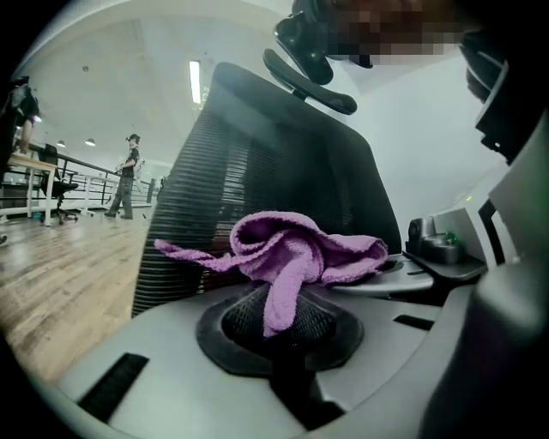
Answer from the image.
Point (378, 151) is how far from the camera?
It's about 43.2 cm away.
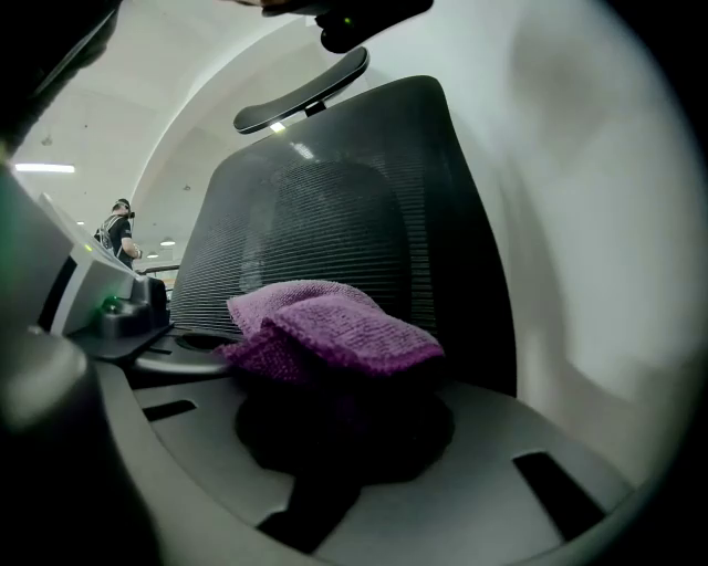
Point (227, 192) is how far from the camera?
It's about 28.1 cm away.
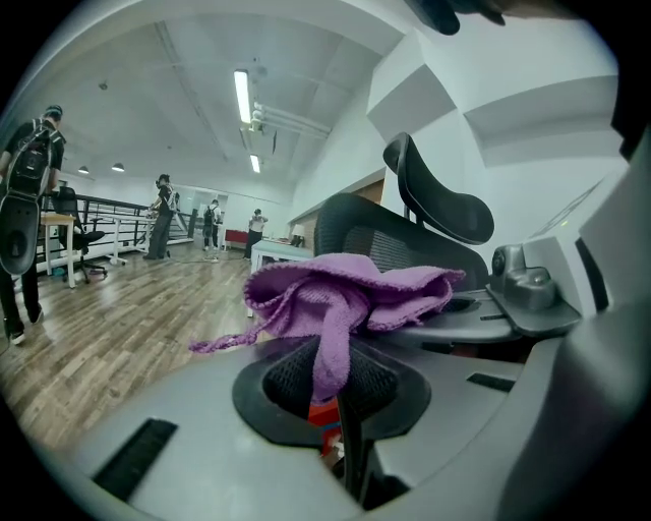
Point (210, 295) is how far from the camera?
It's about 169.2 cm away.
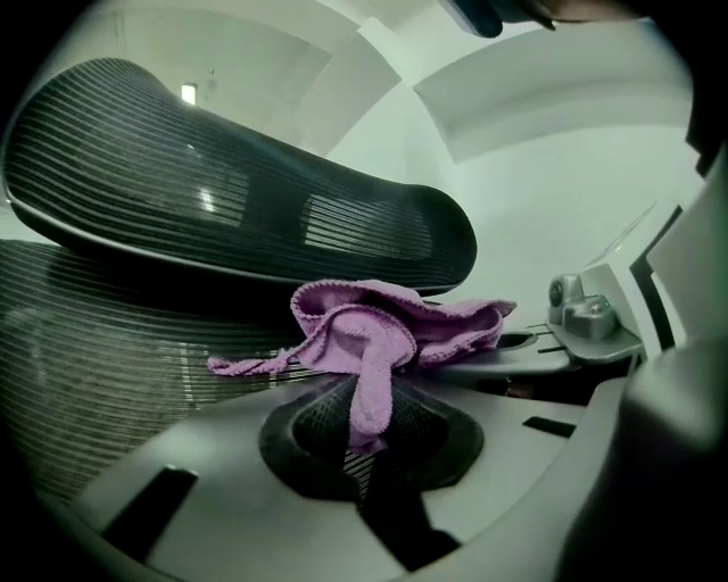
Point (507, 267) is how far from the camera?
It's about 26.7 cm away.
